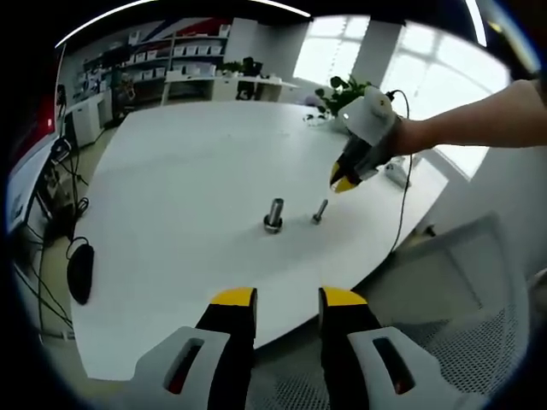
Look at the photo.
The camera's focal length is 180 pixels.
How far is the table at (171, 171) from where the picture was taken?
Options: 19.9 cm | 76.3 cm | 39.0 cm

39.0 cm

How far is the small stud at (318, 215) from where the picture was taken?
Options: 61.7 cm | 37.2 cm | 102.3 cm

37.2 cm

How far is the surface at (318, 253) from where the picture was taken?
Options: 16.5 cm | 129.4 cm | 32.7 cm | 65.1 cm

32.7 cm

